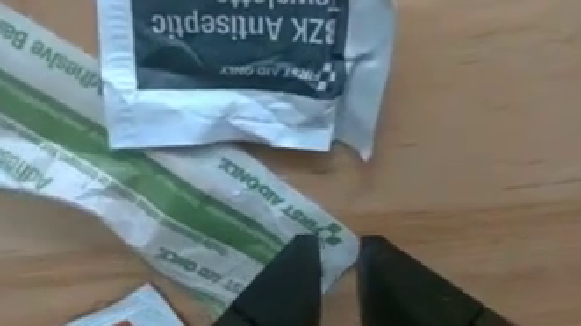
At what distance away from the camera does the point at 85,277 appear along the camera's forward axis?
11.8 cm

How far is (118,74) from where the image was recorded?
0.10 meters

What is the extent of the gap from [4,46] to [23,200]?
3.1 centimetres

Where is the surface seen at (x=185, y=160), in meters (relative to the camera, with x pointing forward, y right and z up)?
(0.105, -0.019, 0.001)

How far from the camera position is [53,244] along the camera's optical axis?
0.12 metres

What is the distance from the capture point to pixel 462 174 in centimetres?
10.1

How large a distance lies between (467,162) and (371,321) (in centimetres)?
3.2

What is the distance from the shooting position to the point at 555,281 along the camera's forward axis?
107mm

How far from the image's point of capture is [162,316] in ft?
0.39

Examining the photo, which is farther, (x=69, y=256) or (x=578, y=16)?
(x=69, y=256)

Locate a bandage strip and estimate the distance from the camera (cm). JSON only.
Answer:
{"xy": [71, 130], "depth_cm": 10.5}

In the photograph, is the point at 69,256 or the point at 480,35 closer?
the point at 480,35

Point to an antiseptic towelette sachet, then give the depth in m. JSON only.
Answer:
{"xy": [237, 0], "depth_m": 0.093}

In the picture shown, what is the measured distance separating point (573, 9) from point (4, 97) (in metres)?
0.10

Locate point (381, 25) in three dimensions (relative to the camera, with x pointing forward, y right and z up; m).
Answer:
(0.092, 0.015, 0.022)

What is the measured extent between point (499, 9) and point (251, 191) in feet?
0.17

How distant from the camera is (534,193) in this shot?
0.331 feet

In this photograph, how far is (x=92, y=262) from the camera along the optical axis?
0.382 ft

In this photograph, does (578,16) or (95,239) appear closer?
(578,16)
